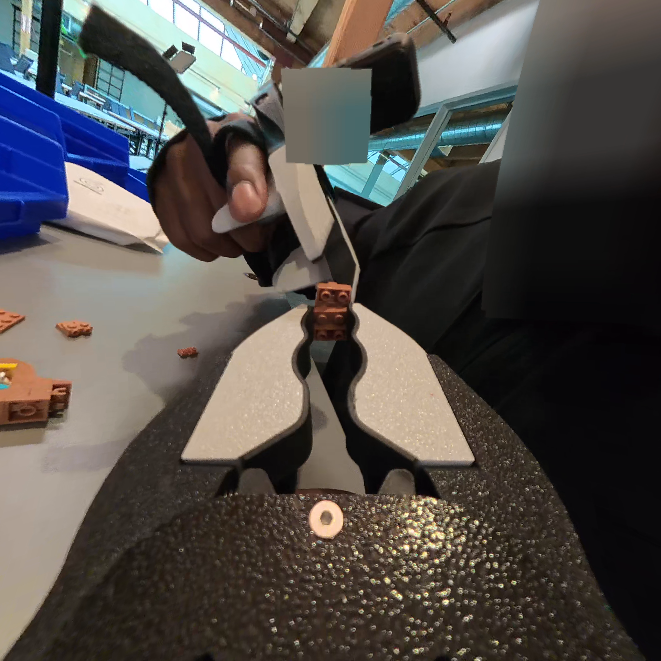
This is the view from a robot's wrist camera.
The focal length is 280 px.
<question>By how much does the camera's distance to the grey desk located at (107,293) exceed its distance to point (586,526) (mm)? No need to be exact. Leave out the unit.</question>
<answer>151</answer>
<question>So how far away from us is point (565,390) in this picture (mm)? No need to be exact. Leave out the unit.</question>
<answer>164</answer>
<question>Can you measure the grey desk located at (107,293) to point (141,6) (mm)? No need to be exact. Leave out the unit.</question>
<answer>6967</answer>
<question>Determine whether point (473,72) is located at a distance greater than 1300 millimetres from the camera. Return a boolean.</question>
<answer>True</answer>
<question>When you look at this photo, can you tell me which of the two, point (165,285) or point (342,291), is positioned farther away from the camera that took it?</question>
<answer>point (165,285)</answer>
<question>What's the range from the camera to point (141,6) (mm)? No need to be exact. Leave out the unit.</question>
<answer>4309</answer>
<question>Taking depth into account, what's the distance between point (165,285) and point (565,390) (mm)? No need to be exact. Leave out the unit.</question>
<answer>414</answer>
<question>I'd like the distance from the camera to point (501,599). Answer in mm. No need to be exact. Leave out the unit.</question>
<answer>40</answer>
